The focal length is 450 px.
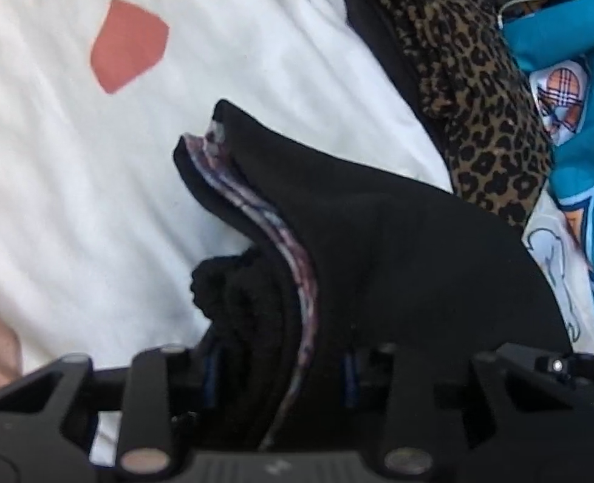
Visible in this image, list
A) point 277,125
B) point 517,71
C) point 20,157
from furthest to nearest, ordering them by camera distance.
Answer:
1. point 517,71
2. point 277,125
3. point 20,157

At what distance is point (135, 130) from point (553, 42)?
46.8 centimetres

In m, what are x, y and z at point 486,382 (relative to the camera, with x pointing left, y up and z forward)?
(-0.037, -0.028, 0.079)

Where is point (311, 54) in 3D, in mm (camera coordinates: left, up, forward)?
(-11, 137, 312)

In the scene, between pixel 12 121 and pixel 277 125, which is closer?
pixel 12 121

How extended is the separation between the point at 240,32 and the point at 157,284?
190 millimetres

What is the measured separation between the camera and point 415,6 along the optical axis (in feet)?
1.057

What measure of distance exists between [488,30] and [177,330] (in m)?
0.395

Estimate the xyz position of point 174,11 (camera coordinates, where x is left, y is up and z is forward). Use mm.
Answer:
(82, 156, 268)

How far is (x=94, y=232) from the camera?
19.6 cm

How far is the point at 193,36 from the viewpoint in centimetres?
27.0

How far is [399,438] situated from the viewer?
0.064 m

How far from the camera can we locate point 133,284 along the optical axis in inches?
7.80

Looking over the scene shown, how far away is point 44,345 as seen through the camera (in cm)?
16.5

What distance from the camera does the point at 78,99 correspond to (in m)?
0.213

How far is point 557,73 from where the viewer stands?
18.26 inches

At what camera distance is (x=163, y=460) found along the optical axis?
58 mm

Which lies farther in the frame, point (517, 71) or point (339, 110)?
point (517, 71)

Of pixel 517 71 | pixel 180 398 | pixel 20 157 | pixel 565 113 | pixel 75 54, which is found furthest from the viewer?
pixel 565 113

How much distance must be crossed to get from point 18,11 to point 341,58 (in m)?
0.241

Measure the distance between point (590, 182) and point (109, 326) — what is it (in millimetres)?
527
